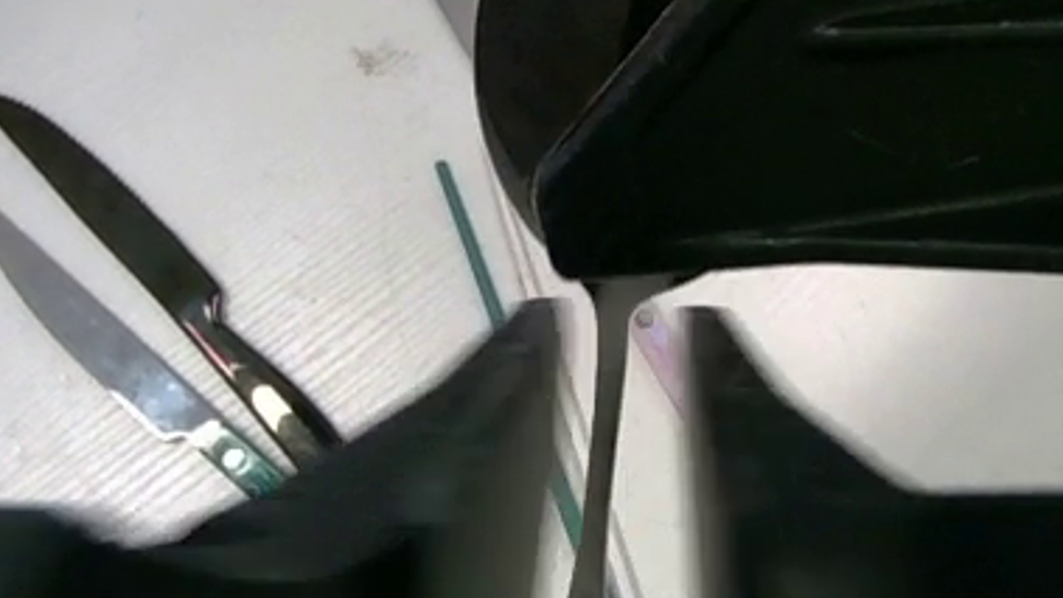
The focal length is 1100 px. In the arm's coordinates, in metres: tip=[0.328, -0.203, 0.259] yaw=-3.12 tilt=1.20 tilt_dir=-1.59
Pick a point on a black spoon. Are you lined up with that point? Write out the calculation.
Black spoon: at (596, 4)
Spot straight below the gripper: (621, 327)
Offset right in the picture ~ -0.006 m
Offset up in the picture ~ 0.029 m
Picture right, in the arm's axes = (cos(yaw), sin(yaw)) = (cos(-3.12), sin(-3.12)) = (-1.000, -0.022)
Picture up, in the arm's axes = (-sin(yaw), cos(yaw)) = (0.022, -1.000)
Move = offset right * picture right + offset up * picture up = -0.006 * (-1.000, -0.022) + 0.029 * (0.022, -1.000) = (0.007, -0.029) m
New position = tip + move = (0.328, -0.203) + (0.007, -0.029) = (0.335, -0.232) m
Length of the move = sqrt(0.007**2 + (-0.029)**2) = 0.030 m
Lined up (within 0.02 m)? 0.030 >= 0.02, so no
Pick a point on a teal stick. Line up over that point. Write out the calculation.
Teal stick: at (469, 245)
Spot straight below the gripper: (621, 327)
Offset right in the picture ~ -0.037 m
Offset up in the picture ~ 0.075 m
Picture right, in the arm's axes = (cos(yaw), sin(yaw)) = (cos(-3.12), sin(-3.12)) = (-1.000, -0.022)
Picture up, in the arm's axes = (-sin(yaw), cos(yaw)) = (0.022, -1.000)
Move = offset right * picture right + offset up * picture up = -0.037 * (-1.000, -0.022) + 0.075 * (0.022, -1.000) = (0.039, -0.074) m
New position = tip + move = (0.328, -0.203) + (0.039, -0.074) = (0.367, -0.277) m
Length of the move = sqrt(0.039**2 + (-0.074)**2) = 0.084 m
Already lined up (within 0.02 m)? 0.084 >= 0.02, so no
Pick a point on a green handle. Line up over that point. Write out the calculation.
Green handle: at (239, 461)
Spot straight below the gripper: (621, 327)
Offset right in the picture ~ -0.108 m
Offset up in the picture ~ -0.002 m
Picture right, in the arm's axes = (cos(yaw), sin(yaw)) = (cos(-3.12), sin(-3.12)) = (-1.000, -0.022)
Picture up, in the arm's axes = (-sin(yaw), cos(yaw)) = (0.022, -1.000)
Move = offset right * picture right + offset up * picture up = -0.108 * (-1.000, -0.022) + (-0.002) * (0.022, -1.000) = (0.108, 0.004) m
New position = tip + move = (0.328, -0.203) + (0.108, 0.004) = (0.436, -0.199) m
Length of the move = sqrt(0.108**2 + 0.004**2) = 0.108 m
Already lined up (within 0.02 m)? 0.108 >= 0.02, so no
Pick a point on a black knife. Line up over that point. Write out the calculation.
Black knife: at (113, 214)
Spot straight below the gripper: (621, 327)
Offset right in the picture ~ -0.160 m
Offset up in the picture ~ 0.080 m
Picture right, in the arm's axes = (cos(yaw), sin(yaw)) = (cos(-3.12), sin(-3.12)) = (-1.000, -0.022)
Picture up, in the arm's axes = (-sin(yaw), cos(yaw)) = (0.022, -1.000)
Move = offset right * picture right + offset up * picture up = -0.160 * (-1.000, -0.022) + 0.080 * (0.022, -1.000) = (0.162, -0.076) m
New position = tip + move = (0.328, -0.203) + (0.162, -0.076) = (0.490, -0.279) m
Length of the move = sqrt(0.162**2 + (-0.076)**2) = 0.179 m
Already lined up (within 0.02 m)? 0.179 >= 0.02, so no
